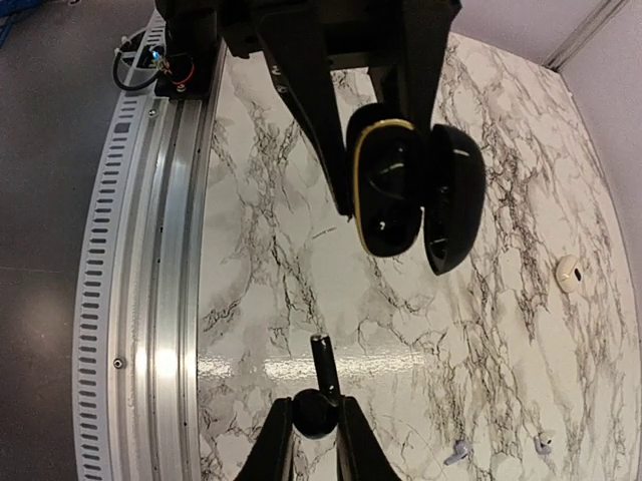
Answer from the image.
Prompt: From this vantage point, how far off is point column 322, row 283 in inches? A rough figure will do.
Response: 13 in

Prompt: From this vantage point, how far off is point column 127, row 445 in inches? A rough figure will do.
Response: 10 in

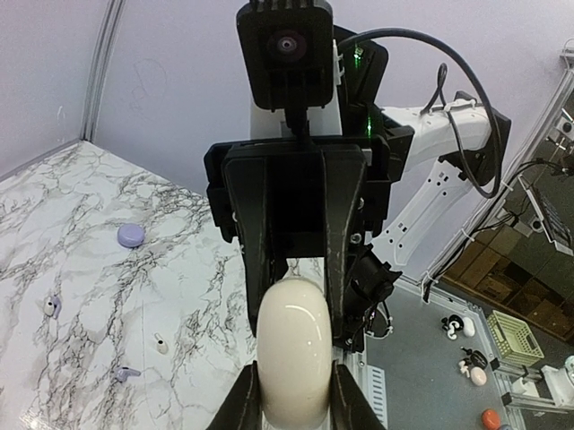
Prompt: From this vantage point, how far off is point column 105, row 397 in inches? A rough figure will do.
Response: 10 in

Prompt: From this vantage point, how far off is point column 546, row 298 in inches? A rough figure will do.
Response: 107 in

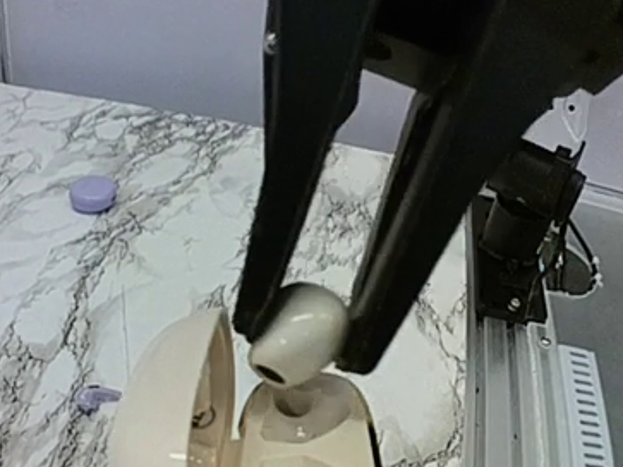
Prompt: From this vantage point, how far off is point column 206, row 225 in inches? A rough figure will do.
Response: 22 in

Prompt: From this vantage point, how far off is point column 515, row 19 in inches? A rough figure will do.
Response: 3 in

